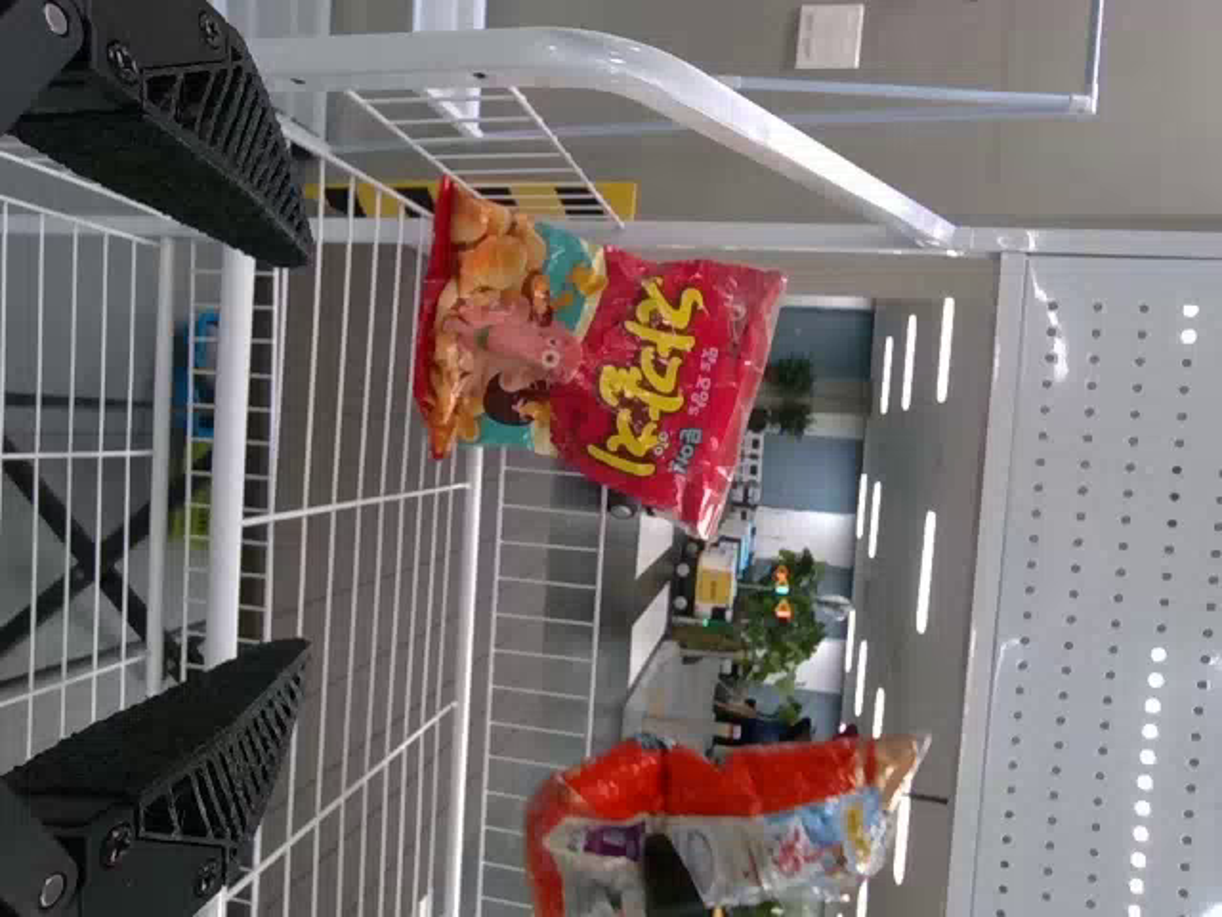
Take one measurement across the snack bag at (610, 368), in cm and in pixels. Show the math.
Physical size ≈ 20.9 cm
Endpoints: (421, 315), (748, 407)
Size in pixels = √((748 - 421)² + (407 - 315)²) = 340 px
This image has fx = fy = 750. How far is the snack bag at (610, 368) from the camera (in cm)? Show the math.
Distance = focal length · physical size / size in pixels = 750 · 20.9 / 340 = 46.1 cm
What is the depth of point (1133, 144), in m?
1.315
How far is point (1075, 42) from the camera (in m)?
1.330
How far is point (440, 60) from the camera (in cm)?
27.0
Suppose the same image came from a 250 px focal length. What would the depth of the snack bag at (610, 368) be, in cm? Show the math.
Distance = focal length · physical size / size in pixels = 250 · 20.9 / 340 = 15.4 cm
